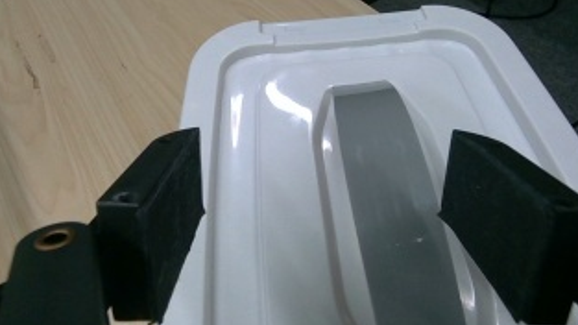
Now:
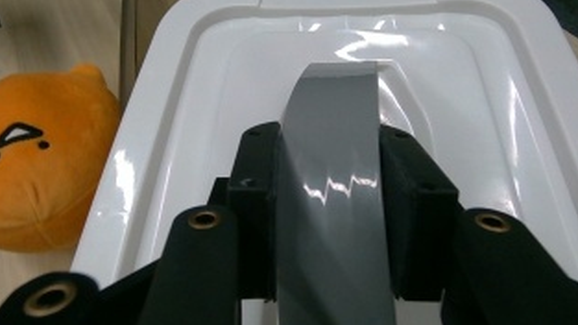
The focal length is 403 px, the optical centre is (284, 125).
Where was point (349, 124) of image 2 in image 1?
moved
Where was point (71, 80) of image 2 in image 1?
out of view
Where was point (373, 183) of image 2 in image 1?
moved
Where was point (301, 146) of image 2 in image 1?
moved
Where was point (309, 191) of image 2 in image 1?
moved
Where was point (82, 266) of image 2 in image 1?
out of view
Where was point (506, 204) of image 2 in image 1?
out of view
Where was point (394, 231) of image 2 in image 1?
on the gripper
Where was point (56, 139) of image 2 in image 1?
out of view
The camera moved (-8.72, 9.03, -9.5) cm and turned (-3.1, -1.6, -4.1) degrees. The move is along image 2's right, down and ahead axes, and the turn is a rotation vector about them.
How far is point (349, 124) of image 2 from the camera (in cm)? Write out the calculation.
In image 1: it moved, so can't triangulate
Depth ≈ 9.2 cm
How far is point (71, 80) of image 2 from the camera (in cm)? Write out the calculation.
In image 1: out of view, so can't triangulate
Depth ≈ 30.4 cm
